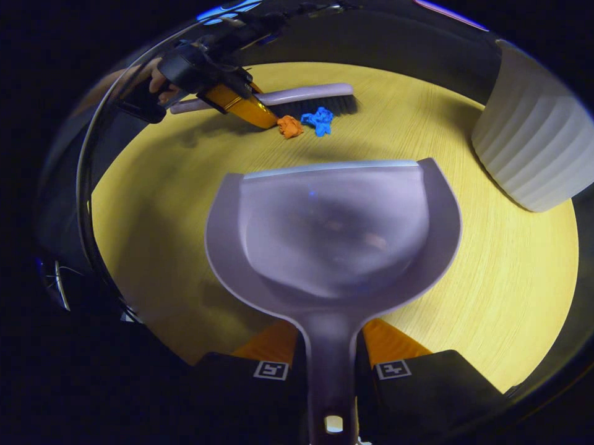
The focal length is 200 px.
depth from camera for the spot at (344,307)
[mm] Roughly is fine. 130
How far away does the spot at (443,347) sit from the point where this was shot (mm)? Roughly is fine. 108
How far off is the spot at (237,120) from whoever took this picture (mm)? Roughly is fine. 284
Could you work out the distance between the spot at (291,96) and the spot at (398,218) (mm)? Roughly is fine. 212
which is deeper the spot at (307,353) or the spot at (291,96) spot at (291,96)
Is the camera closer to the spot at (398,218) than to the spot at (352,334)? (Y/N) N
How far would I have to move to get from the spot at (443,347) to the spot at (237,120) in a straight line (mm)? Roughly is fine. 438
